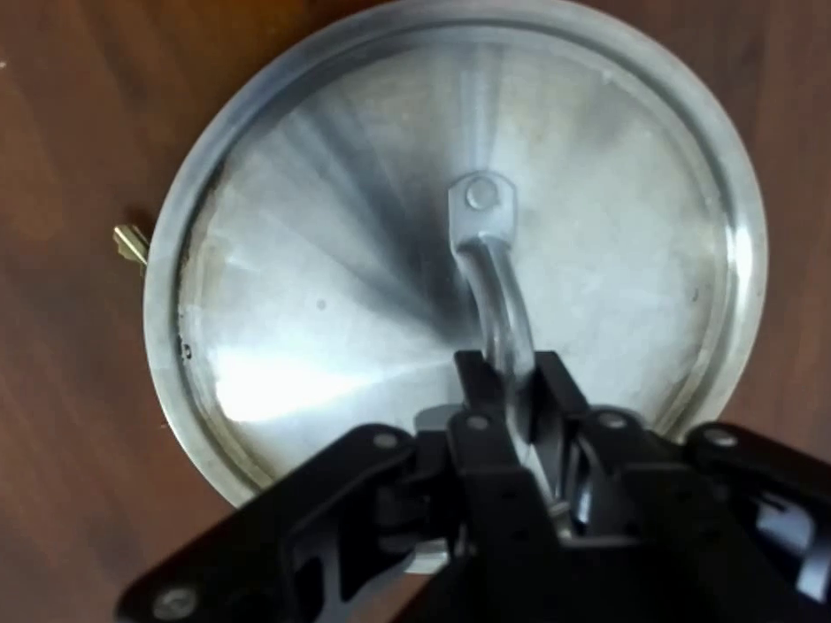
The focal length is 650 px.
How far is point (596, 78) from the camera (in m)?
0.17
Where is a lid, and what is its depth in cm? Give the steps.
Location: (311, 315)
Opposite edges: (147, 281), (755, 181)
Size in the image = √((755 − 147)² + (281 − 181)²) = 616 px
Physical size ≈ 17.4 cm
Depth = focal length × physical size / size in the image = 650 × 17.4 / 616 = 18.4 cm
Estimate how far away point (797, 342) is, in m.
0.27
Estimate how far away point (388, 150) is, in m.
0.18
